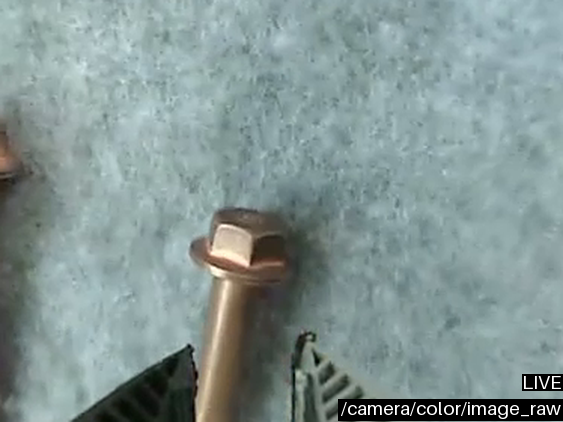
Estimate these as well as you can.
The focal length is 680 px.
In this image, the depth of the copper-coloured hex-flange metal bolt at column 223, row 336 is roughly 14 cm.
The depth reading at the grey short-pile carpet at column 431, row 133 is 14 cm.
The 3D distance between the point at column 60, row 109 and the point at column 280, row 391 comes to 8 cm.
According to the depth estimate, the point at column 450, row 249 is 14 cm from the camera.
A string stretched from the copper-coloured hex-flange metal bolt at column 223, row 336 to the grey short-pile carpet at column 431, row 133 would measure 6 cm.
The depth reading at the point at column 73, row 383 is 15 cm.
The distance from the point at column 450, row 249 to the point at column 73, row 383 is 9 cm.
